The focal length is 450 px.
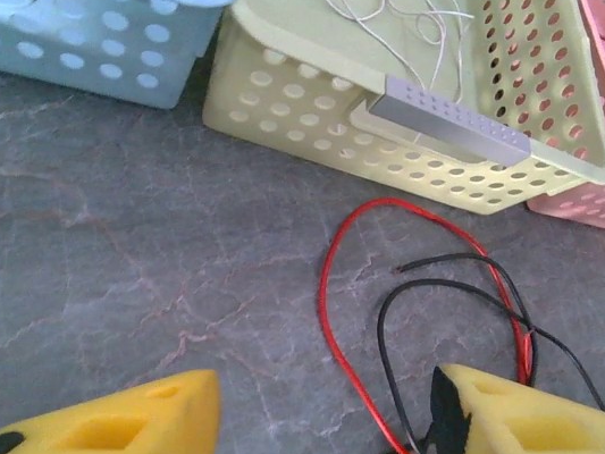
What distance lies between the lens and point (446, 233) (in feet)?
0.89

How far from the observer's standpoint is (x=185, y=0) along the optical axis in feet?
0.46

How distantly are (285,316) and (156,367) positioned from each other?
0.06m

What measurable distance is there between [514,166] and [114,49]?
193mm

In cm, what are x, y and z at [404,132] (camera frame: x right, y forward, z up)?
(4.7, 20.2, 4.3)

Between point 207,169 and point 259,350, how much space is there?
0.293 ft

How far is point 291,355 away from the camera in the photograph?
0.20 metres

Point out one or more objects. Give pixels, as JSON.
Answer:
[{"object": "red cable", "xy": [322, 296]}, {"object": "black cable", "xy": [380, 325]}]

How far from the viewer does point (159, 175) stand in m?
0.21

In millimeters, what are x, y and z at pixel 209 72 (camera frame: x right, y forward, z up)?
(-49, 239, 83)

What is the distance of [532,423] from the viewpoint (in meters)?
0.07

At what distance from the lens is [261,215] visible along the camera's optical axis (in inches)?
8.79

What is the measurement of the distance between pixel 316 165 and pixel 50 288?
0.14m

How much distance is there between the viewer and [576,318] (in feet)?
0.97

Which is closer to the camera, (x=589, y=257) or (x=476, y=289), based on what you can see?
(x=476, y=289)

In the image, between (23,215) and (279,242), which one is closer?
(23,215)

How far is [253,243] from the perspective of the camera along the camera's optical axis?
21.6cm

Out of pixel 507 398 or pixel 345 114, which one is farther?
pixel 345 114
